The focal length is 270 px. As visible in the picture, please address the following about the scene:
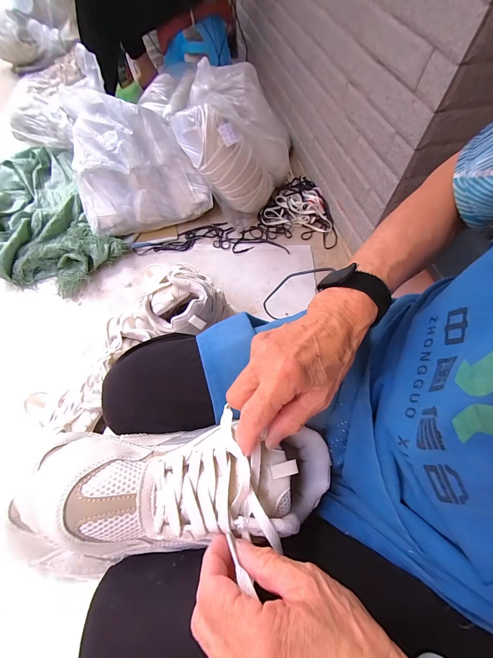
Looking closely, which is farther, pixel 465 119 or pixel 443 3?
pixel 465 119

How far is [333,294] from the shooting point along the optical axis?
0.239 m

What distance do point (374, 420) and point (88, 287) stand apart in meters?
0.902

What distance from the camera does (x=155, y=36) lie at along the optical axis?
143.7 cm

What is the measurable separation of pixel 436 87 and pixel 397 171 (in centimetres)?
15.1

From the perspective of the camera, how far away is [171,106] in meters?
1.029

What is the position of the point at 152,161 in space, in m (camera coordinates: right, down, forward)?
(-0.301, -0.533, 0.875)

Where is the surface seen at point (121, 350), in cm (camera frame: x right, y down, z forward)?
(-23.8, 4.1, 52.4)

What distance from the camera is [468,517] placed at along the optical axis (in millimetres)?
187

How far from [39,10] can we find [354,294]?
2.618 meters

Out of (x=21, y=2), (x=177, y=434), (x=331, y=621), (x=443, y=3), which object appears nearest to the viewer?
(x=331, y=621)

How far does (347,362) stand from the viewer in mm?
212

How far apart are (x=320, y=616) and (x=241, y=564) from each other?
0.058 m

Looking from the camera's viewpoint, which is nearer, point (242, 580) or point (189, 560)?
point (242, 580)

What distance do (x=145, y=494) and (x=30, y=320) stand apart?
34.86 inches

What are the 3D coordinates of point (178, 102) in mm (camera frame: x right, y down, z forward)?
(-259, -860, 1042)

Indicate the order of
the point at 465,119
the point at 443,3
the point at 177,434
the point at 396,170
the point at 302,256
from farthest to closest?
the point at 302,256
the point at 396,170
the point at 465,119
the point at 443,3
the point at 177,434

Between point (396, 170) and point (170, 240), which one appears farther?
point (170, 240)

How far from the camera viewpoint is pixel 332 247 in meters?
0.912

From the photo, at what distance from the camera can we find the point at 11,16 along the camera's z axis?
159.2 cm

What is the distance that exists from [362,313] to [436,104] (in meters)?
0.529

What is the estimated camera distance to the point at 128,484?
0.681ft

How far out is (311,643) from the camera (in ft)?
0.443
